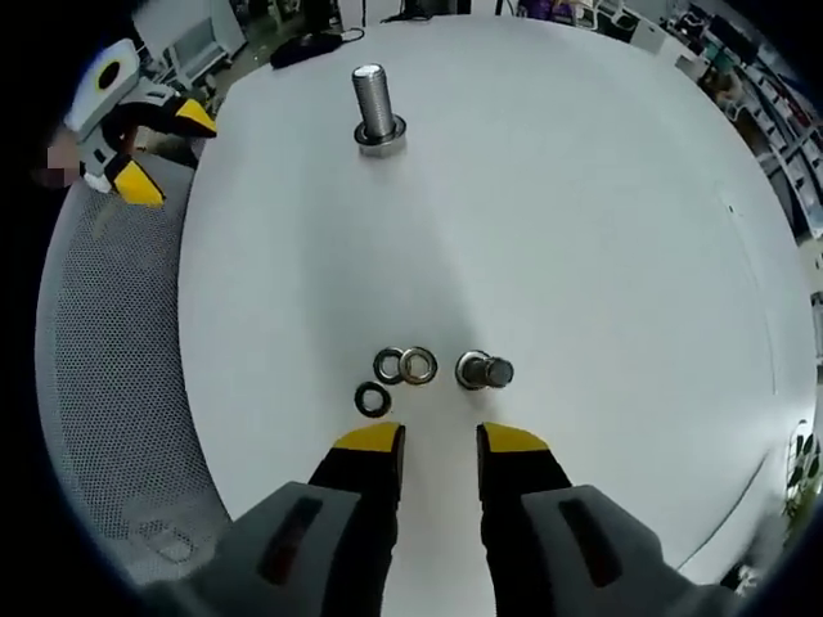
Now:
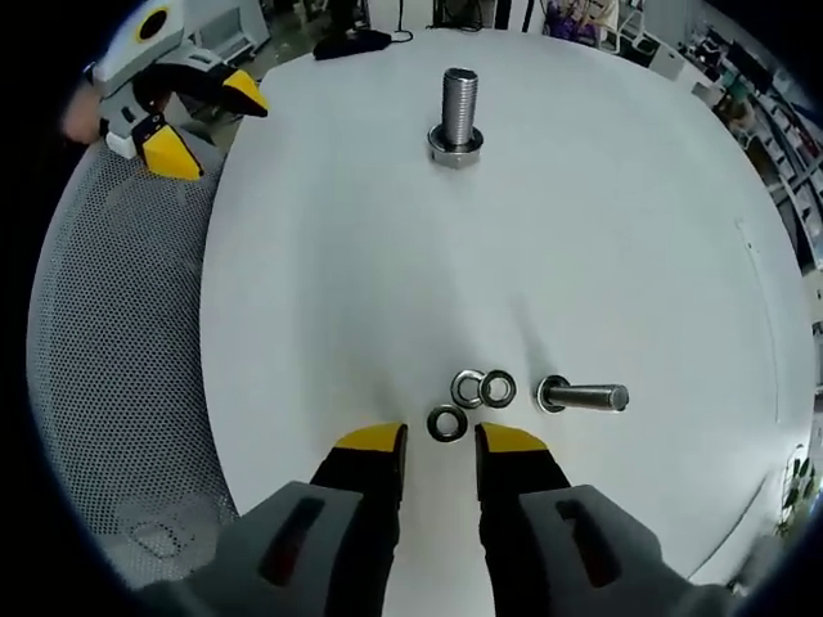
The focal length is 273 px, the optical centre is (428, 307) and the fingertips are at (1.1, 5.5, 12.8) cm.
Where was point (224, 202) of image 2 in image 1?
[194, 218]
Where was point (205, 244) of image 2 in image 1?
[179, 261]
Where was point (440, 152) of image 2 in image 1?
[365, 146]
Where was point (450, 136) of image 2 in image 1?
[372, 129]
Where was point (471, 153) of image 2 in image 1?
[393, 142]
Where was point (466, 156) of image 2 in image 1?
[388, 146]
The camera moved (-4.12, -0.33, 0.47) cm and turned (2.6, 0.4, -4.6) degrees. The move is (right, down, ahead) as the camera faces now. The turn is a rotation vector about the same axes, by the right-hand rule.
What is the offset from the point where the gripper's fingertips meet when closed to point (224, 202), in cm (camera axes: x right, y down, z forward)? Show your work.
Same point in image 1: (194, 218)
Lens distortion: too large to triangulate
Estimated depth ≈ 17.0 cm
Right of the camera ≈ -17.4 cm
Down from the camera ≈ -9.0 cm
From the fingertips = (right, down, depth) - fingertips = (-17.4, -9.0, 17.0) - (1.1, 5.5, 12.8) = (-18.5, -14.5, 4.2) cm
Would the fingertips close on that exact spot? no
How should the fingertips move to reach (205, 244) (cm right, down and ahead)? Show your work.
Same point in image 1: (179, 261)
Lens distortion: too large to triangulate
Estimated depth ≈ 16.1 cm
Right of the camera ≈ -18.2 cm
Down from the camera ≈ -5.1 cm
From the fingertips = (right, down, depth) - fingertips = (-18.2, -5.1, 16.1) - (1.1, 5.5, 12.8) = (-19.3, -10.6, 3.3) cm
Would the fingertips close on that exact spot? no
